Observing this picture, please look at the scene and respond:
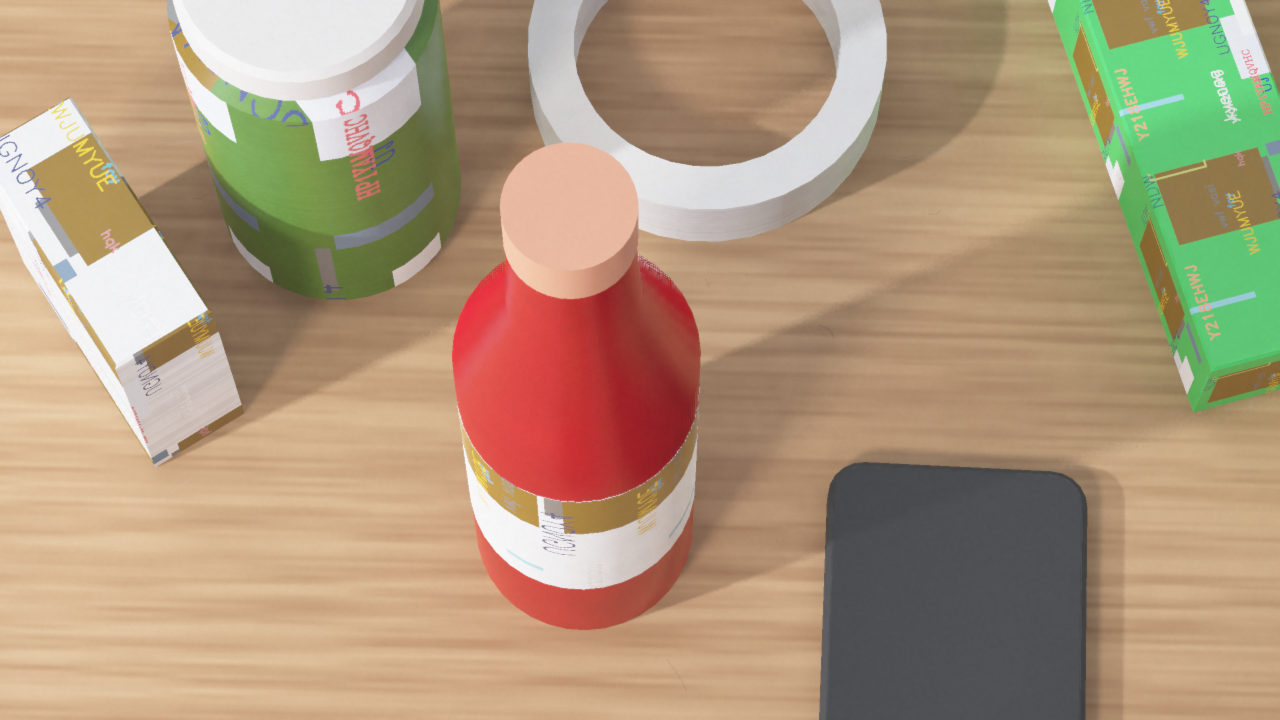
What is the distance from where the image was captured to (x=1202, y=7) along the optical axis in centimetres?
100.7

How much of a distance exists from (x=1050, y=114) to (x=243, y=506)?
25.8cm

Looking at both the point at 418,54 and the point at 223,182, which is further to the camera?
the point at 223,182

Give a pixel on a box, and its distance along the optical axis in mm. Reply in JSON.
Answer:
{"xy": [115, 283], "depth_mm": 928}

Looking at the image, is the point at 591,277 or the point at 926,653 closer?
the point at 591,277

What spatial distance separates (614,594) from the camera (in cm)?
95.3

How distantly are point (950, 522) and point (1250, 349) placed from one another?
0.094 meters

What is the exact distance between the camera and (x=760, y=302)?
1.014 m

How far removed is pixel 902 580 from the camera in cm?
97.7

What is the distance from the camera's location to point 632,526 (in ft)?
2.961

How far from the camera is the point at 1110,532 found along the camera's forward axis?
3.250 feet

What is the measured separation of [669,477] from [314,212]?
0.130 metres

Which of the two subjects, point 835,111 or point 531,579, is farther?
point 835,111

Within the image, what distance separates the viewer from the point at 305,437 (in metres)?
1.000

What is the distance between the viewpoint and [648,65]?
1039 mm

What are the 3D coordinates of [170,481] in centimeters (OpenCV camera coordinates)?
(-13.1, 3.4, 99.6)

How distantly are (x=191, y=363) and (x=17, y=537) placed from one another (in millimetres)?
83

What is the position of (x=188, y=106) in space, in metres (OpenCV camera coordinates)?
(-0.131, -0.073, 1.035)
